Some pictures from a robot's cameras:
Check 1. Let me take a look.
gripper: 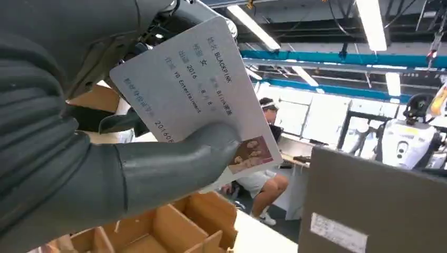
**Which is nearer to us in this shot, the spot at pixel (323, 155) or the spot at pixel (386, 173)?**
The spot at pixel (386, 173)

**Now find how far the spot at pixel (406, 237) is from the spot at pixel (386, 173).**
Around 7.0 cm

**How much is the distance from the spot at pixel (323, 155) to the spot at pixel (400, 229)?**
Around 10.7 cm

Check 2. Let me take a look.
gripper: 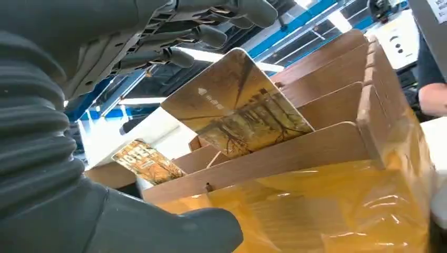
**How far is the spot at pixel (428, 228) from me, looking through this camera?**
Around 8.1 cm

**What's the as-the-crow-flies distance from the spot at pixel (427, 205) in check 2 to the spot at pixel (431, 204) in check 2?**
Around 0.4 cm

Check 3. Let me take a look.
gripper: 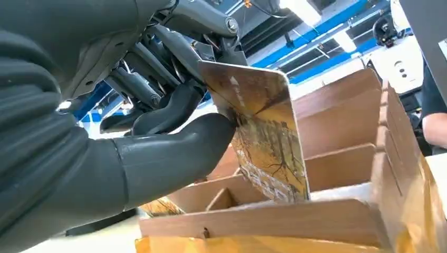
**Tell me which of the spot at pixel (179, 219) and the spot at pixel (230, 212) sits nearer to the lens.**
The spot at pixel (230, 212)

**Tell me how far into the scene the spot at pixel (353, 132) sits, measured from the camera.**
Around 18.0 cm

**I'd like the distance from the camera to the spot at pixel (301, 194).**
Around 9.6 cm

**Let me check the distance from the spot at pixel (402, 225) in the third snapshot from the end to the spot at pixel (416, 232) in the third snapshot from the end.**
Around 1.2 cm

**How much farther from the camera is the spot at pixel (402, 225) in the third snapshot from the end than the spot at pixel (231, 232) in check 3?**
11.5 cm

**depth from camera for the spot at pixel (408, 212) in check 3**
Around 9.7 cm

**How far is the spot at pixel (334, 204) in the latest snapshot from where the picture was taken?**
Around 8.7 cm

